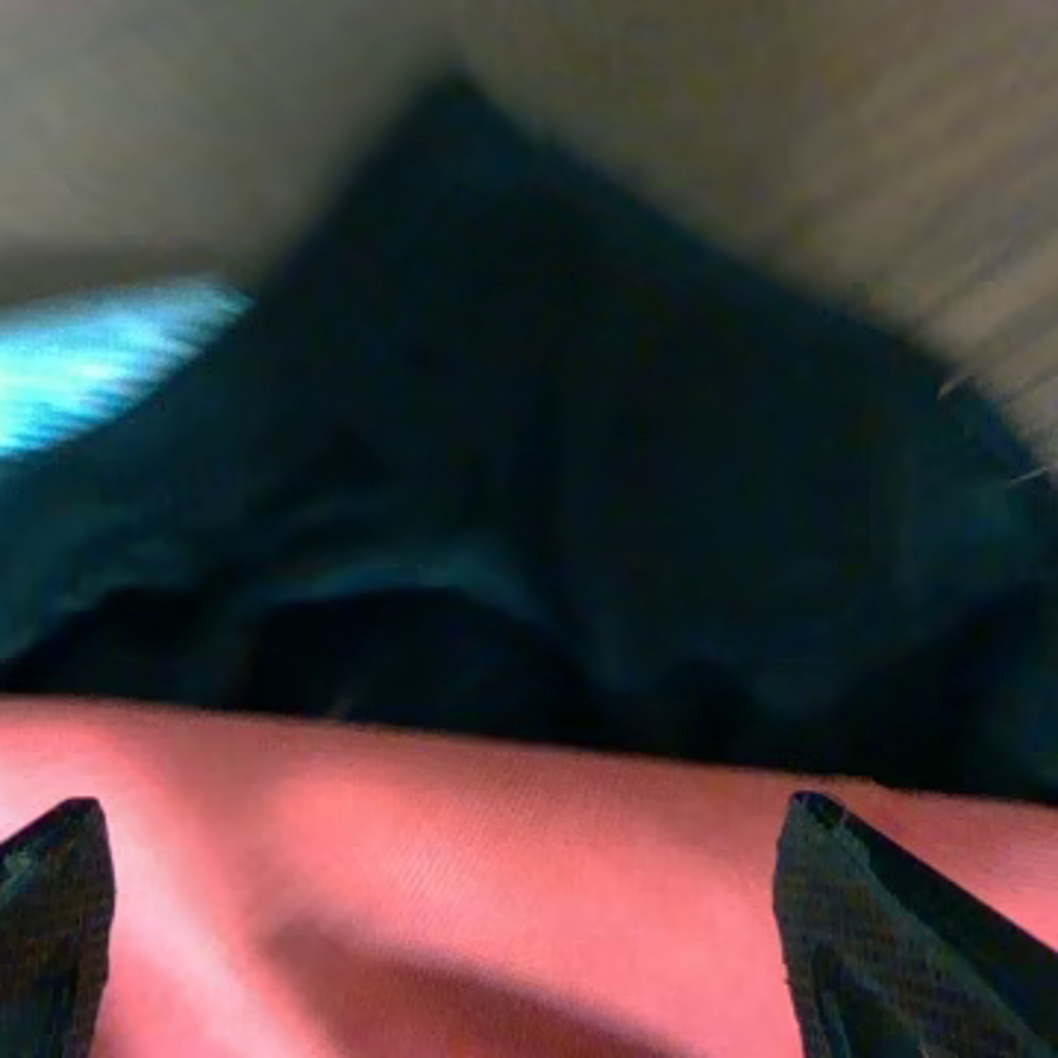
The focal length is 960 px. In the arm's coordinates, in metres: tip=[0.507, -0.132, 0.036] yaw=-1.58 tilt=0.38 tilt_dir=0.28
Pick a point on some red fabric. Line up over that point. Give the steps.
Red fabric: at (409, 894)
Going straight down, the gripper lands at: (445, 843)
Offset right in the image ~ -0.004 m
Offset up in the image ~ -0.005 m
Image right, in the arm's axes = (cos(yaw), sin(yaw)) = (cos(-1.58), sin(-1.58)) = (-0.009, -1.000)
Image up, in the arm's axes = (-sin(yaw), cos(yaw)) = (1.000, -0.009)
Move = offset right * image right + offset up * image up = -0.004 * (-0.009, -1.000) + (-0.005) * (1.000, -0.009) = (-0.005, 0.004) m
New position = tip + move = (0.507, -0.132) + (-0.005, 0.004) = (0.502, -0.128) m
Length of the move = sqrt((-0.005)**2 + 0.004**2) = 0.006 m
Already lined up (within 0.02 m)? 0.006 < 0.02, so yes
